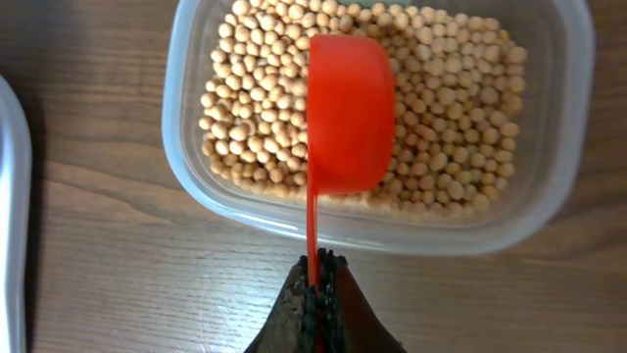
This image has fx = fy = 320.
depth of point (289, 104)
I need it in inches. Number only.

6

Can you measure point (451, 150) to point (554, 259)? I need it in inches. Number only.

4

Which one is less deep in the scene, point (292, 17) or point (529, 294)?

point (292, 17)

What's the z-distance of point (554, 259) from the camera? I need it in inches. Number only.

7

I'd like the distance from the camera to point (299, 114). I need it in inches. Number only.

6

